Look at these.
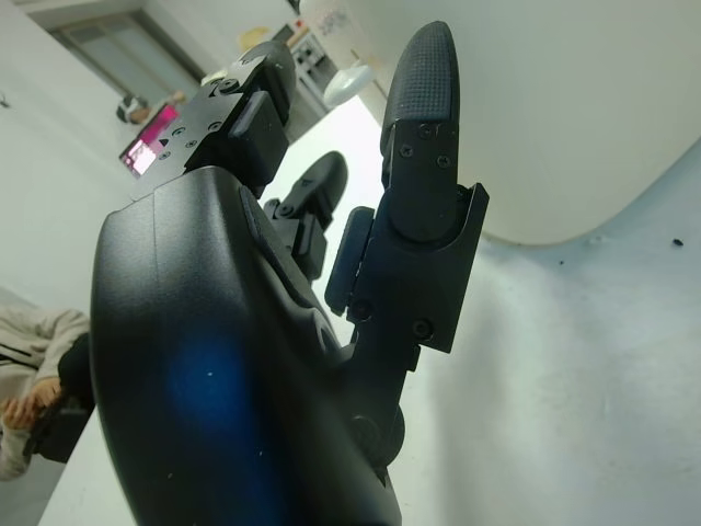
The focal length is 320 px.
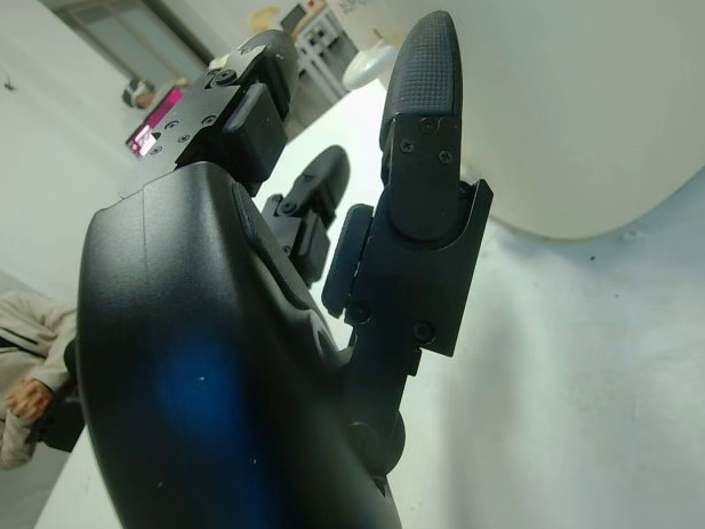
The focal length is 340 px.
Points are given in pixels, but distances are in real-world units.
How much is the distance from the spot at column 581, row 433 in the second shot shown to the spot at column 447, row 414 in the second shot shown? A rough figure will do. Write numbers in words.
five centimetres
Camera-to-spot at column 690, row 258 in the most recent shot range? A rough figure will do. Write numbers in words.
twelve centimetres
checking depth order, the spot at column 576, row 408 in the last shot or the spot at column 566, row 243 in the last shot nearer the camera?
the spot at column 576, row 408 in the last shot
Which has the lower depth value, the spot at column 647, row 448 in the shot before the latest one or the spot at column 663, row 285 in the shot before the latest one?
the spot at column 647, row 448 in the shot before the latest one
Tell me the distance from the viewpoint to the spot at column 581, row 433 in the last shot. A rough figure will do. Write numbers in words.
eleven centimetres
